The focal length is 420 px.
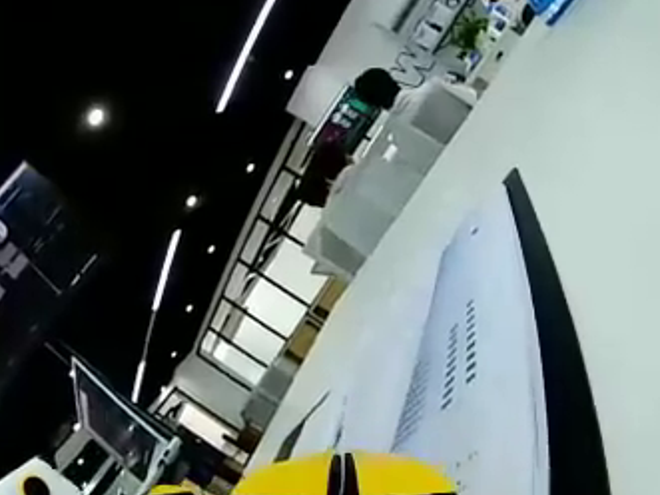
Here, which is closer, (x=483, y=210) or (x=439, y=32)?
(x=483, y=210)

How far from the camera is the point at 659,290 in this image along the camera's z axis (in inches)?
3.65

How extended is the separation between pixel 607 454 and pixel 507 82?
74.6 centimetres

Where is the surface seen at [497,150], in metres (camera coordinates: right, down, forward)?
(0.184, -0.109, 0.429)

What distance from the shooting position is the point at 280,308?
5.57 m

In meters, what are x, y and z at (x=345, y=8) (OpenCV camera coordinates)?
(0.188, -3.116, 4.844)

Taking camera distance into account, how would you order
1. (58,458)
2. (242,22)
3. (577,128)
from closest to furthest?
1. (577,128)
2. (242,22)
3. (58,458)

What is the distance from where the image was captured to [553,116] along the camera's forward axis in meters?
0.30

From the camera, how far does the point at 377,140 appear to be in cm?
141.5

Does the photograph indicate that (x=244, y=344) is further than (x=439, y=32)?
Yes

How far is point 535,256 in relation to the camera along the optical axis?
0.630ft

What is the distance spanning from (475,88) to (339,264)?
1603mm

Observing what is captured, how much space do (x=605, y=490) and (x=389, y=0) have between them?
5421 millimetres

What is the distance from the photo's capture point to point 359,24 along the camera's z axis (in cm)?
471.6

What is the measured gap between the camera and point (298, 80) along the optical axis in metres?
5.25

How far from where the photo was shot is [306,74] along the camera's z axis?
16.967 ft

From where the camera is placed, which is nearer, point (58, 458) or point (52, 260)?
point (52, 260)

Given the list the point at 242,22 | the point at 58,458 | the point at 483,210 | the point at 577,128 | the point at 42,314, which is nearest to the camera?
the point at 577,128

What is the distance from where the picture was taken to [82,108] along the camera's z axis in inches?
103.37

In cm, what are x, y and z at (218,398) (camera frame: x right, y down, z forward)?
(-153.7, 203.7, 532.5)

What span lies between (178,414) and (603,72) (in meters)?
6.14

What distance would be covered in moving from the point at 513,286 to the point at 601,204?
61 mm

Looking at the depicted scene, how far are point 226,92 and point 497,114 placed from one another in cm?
362.7
